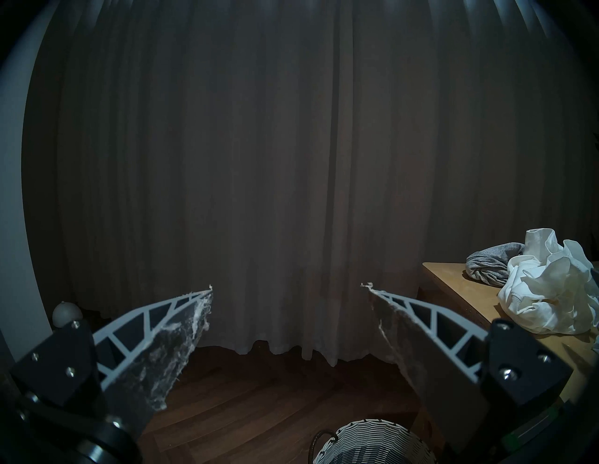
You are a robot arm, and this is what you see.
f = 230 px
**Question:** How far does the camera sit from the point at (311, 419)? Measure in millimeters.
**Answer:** The point at (311, 419) appears at a camera distance of 830 mm.

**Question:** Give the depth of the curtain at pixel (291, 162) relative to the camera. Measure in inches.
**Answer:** The curtain at pixel (291, 162) appears at a camera distance of 40 in.

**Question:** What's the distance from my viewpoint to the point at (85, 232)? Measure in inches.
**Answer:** The point at (85, 232) is at a depth of 49 in.

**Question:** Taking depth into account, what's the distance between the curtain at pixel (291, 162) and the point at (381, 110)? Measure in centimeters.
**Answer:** The curtain at pixel (291, 162) and the point at (381, 110) are 46 cm apart.

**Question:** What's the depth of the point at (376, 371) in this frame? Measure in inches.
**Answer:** The camera sees the point at (376, 371) at a depth of 43 in.

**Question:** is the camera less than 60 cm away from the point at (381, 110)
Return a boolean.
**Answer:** false

